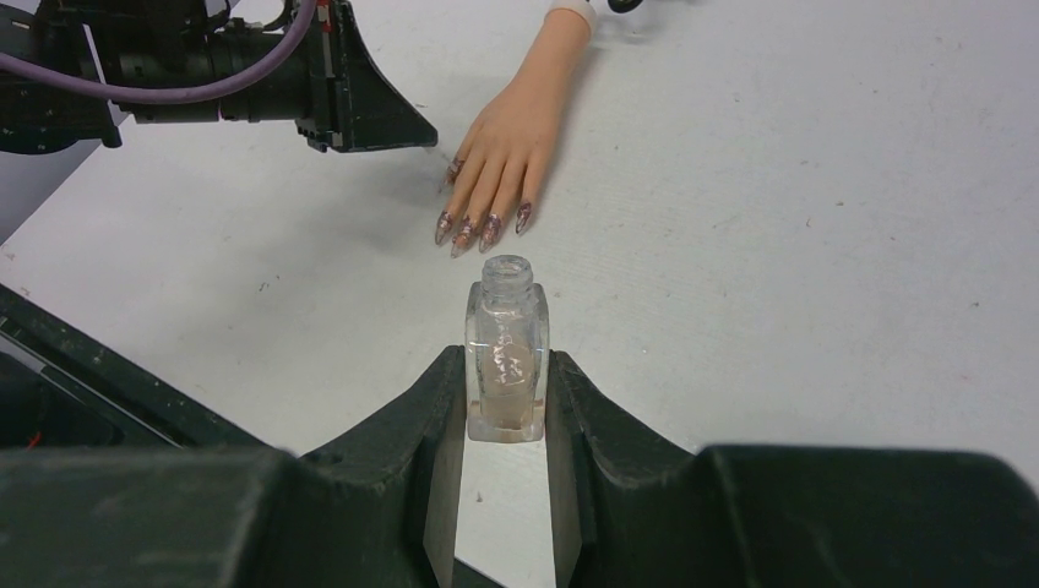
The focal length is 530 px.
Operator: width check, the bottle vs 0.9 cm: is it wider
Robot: Yes
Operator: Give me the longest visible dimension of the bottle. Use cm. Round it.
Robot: 5
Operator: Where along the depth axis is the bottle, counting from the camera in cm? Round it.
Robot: 12
